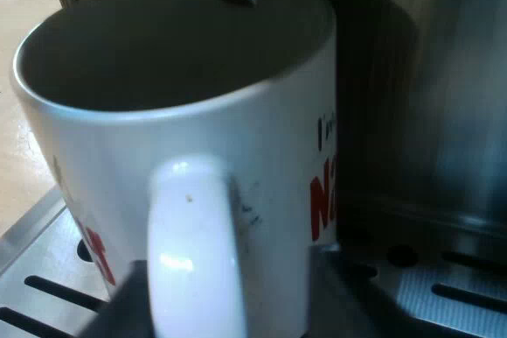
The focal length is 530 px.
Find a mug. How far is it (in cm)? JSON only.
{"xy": [228, 193], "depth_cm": 10.9}
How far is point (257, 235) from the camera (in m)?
0.131
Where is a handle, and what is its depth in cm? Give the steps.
Location: (198, 317)
Edge pixels: (148, 272), (238, 262)
Size in the image = sqrt((238 - 148)^2 + (272 - 262)^2) = 91 px
Real size ≈ 1.6 cm
Depth = focal length * real size / size in the image = 530 * 1.6 / 91 = 9.3 cm
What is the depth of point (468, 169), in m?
0.186
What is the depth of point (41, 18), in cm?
55.6
